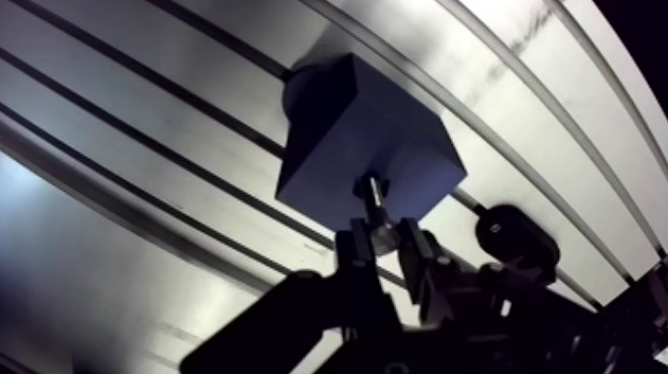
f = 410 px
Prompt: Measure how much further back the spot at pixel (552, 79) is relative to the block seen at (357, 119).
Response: roughly 2.1 in

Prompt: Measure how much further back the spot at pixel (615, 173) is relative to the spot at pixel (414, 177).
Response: roughly 3.1 in

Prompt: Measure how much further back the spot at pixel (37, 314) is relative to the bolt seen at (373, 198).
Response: roughly 8.2 in

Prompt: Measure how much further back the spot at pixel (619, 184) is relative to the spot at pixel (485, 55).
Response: roughly 2.5 in

